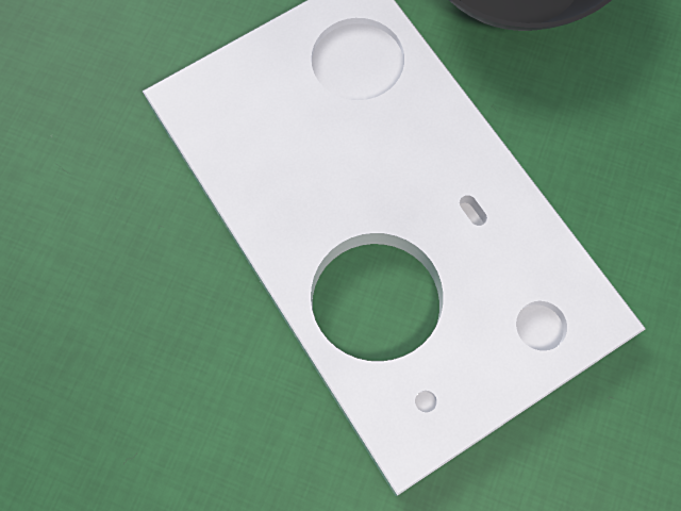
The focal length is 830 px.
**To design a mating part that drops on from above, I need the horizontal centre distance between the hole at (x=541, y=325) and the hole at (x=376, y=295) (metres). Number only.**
0.054

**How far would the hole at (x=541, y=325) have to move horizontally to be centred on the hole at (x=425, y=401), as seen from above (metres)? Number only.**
0.045

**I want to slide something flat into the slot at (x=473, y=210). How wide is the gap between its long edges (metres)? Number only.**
0.006

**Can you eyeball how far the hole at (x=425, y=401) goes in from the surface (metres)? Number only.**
0.003

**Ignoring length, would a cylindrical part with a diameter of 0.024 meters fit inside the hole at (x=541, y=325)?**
No

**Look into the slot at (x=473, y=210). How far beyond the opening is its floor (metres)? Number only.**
0.007

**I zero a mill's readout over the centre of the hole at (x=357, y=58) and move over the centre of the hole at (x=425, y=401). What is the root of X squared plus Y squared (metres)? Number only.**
0.124

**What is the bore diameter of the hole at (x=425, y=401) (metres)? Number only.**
0.007

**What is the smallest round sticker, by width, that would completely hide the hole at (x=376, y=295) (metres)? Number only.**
0.043

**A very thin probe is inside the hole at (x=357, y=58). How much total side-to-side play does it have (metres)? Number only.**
0.034

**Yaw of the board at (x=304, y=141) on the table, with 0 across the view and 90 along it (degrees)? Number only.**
58

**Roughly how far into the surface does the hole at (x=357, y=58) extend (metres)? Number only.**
0.004

